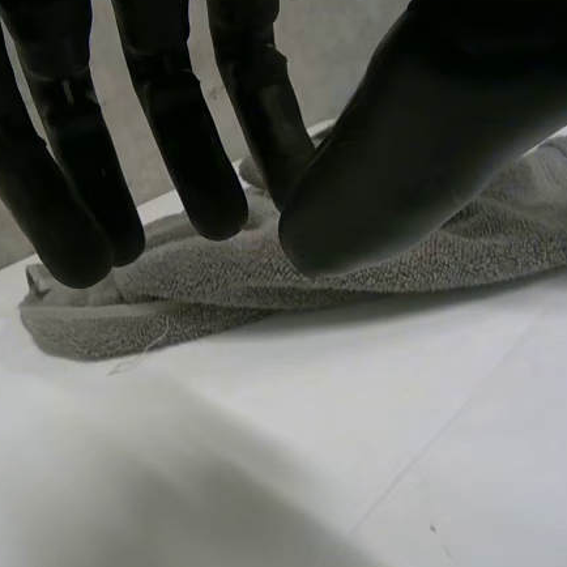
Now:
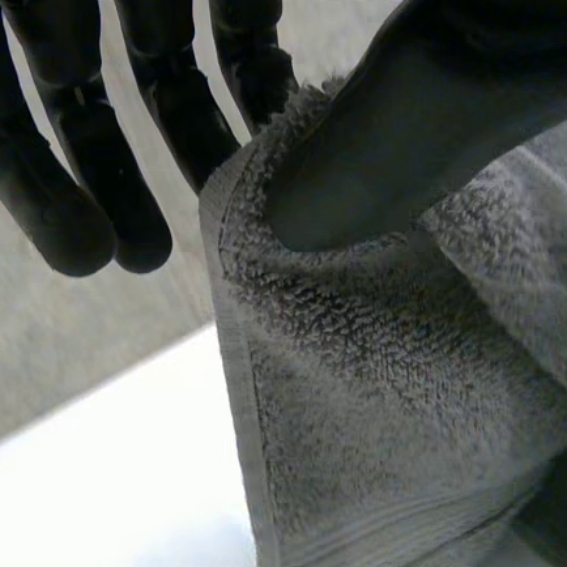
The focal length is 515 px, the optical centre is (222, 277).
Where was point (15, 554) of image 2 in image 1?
out of view
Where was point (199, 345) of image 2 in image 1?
out of view
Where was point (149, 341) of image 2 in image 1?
out of view
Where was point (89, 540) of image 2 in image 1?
out of view
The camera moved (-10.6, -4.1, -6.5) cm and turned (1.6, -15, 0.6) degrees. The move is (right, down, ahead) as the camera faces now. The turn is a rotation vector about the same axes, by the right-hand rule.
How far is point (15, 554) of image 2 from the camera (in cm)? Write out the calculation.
Match in image 1: out of view, so can't triangulate
Depth ≈ 42.2 cm
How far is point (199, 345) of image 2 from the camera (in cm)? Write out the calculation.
Match in image 1: out of view, so can't triangulate
Depth ≈ 66.6 cm
